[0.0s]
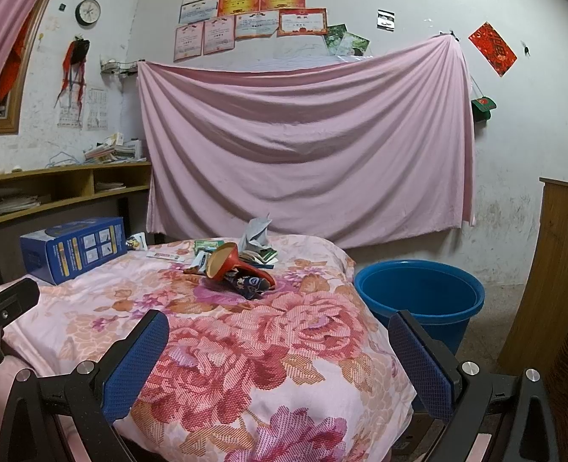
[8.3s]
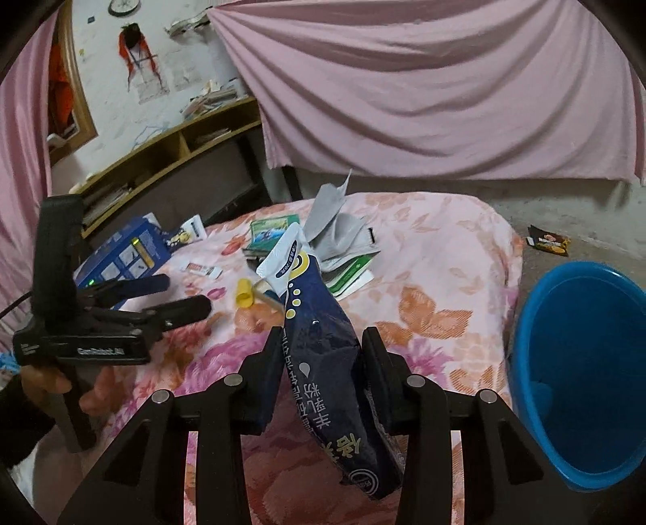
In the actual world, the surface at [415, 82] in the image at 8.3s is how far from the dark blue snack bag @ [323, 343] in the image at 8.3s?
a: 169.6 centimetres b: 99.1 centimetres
b
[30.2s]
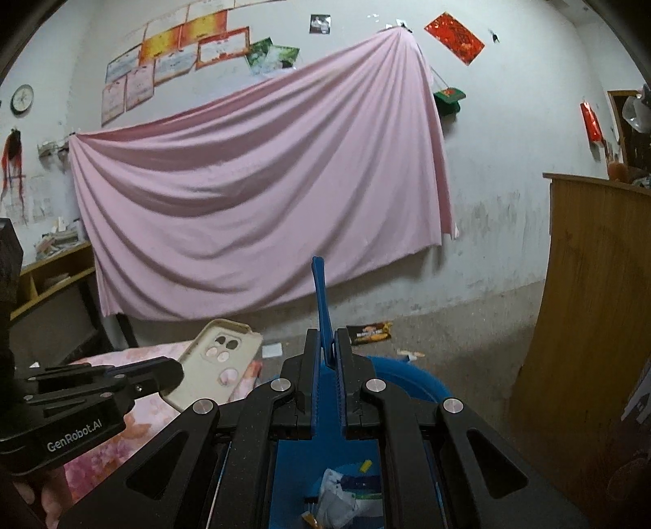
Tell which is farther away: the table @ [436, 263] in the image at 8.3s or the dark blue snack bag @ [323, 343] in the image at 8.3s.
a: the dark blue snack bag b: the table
b
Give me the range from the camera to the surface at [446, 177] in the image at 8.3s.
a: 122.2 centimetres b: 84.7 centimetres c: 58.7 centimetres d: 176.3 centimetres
b
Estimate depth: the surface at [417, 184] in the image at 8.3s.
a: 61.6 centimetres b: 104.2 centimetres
b
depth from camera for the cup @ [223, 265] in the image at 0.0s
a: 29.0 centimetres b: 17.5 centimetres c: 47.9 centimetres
a
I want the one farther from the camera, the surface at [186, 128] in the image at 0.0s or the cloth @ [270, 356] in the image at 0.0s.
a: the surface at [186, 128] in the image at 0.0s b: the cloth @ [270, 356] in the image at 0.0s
a
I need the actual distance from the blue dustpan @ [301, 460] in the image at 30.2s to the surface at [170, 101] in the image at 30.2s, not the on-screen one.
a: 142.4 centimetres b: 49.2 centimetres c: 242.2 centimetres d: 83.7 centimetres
a
